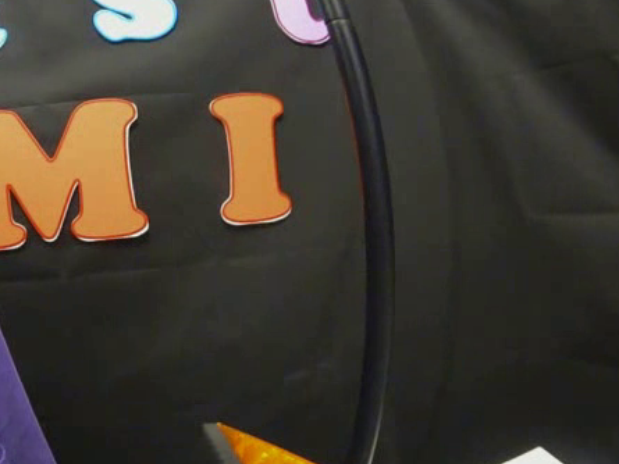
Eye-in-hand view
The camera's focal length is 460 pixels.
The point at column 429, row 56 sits 47 inches from the camera.
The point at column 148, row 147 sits 35 inches from the camera.
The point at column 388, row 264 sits 12 inches from the camera.
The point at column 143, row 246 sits 36 inches from the camera.
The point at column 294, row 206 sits 41 inches from the camera.
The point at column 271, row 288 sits 41 inches from the camera.
